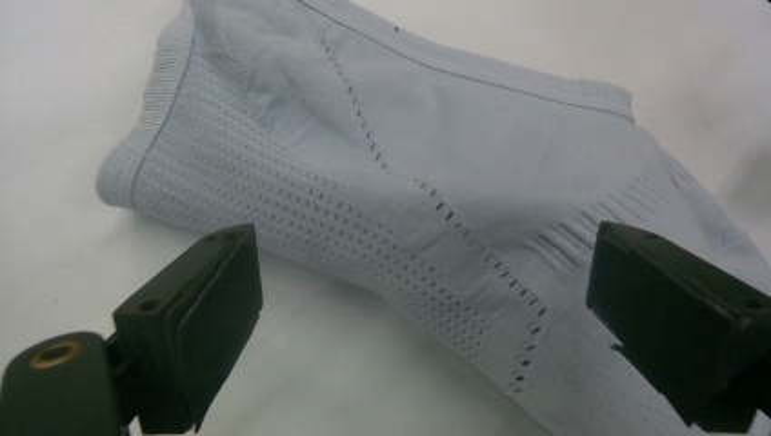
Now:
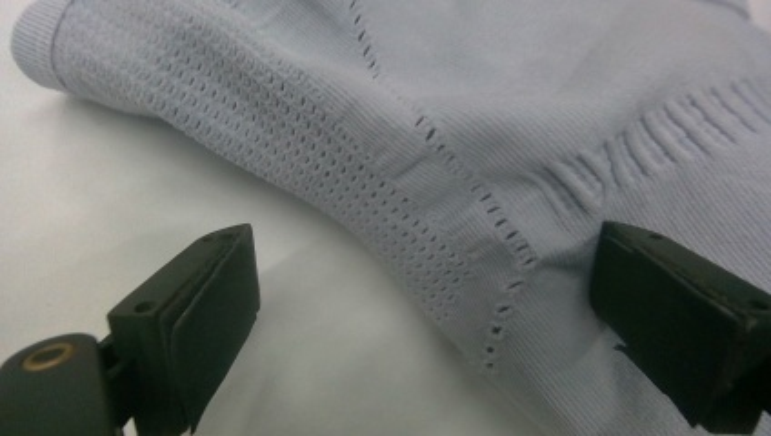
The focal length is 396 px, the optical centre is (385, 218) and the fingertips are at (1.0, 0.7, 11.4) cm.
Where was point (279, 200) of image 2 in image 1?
[315, 281]
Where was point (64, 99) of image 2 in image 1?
[131, 215]
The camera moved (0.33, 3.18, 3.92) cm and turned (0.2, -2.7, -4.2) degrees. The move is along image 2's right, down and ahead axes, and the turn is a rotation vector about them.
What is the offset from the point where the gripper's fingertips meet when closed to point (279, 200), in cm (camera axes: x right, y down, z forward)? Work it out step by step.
Same point in image 1: (315, 281)
Lens distortion: small
Without the rotation = (315, 281) rotated by (-0.2, 2.7, 4.2) degrees = (330, 277)
Parallax in y = 277 − 200 = 77 px
Pixels from centre = 277 − 218 = 59 px
Depth = (focal length × move down − pixels from centre × move ahead) ÷ parallax = (396 × 3.18 − 59 × 3.92) ÷ 77 = (1259.28 − 231.28) ÷ 77 = 1028 ÷ 77 = 13.4 cm
Right of the camera = (x − centre x) × depth ÷ focal length = (279 − 385) × 13.4 ÷ 396 = -3.6 cm
Down from the camera = (y − centre y) × depth ÷ focal length = (200 − 218) × 13.4 ÷ 396 = -0.6 cm
From the fingertips = (right, down, depth) − fingertips = (-3.6, -0.6, 13.4) − (1.0, 0.7, 11.4) = (-4.6, -1.3, 2.0) cm
Between the fingers? no
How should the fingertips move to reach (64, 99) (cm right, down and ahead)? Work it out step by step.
Same point in image 1: (131, 215)
Lens distortion: small
Without the rotation = (131, 215) rotated by (-0.2, 2.7, 4.2) degrees = (157, 199)
Parallax in y = 199 − 99 = 100 px
Pixels from centre = 199 − 218 = -19 px
Depth = (focal length × move down − pixels from centre × move ahead) ÷ parallax = (396 × 3.18 − (-19) × 3.92) ÷ 100 = (1259.28 − (-74.48)) ÷ 100 = 1333.76 ÷ 100 = 13.3 cm
Right of the camera ≈ -10.9 cm
Down from the camera ≈ -4.1 cm
From the fingertips = (right, down, depth) − fingertips = (-10.9, -4.1, 13.3) − (1.0, 0.7, 11.4) = (-11.9, -4.8, 1.9) cm
Between the fingers? no
